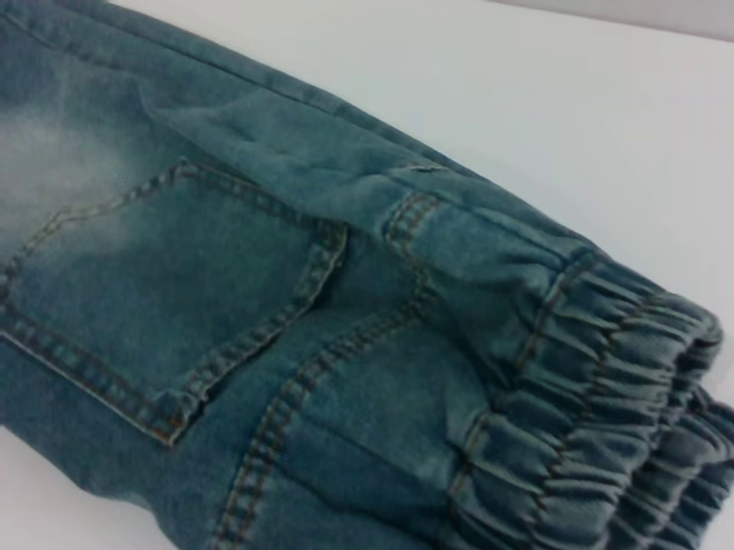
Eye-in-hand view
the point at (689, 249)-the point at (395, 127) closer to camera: the point at (689, 249)
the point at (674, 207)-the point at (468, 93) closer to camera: the point at (674, 207)
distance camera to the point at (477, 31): 358 mm
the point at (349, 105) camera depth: 341 mm
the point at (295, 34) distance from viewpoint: 387 mm
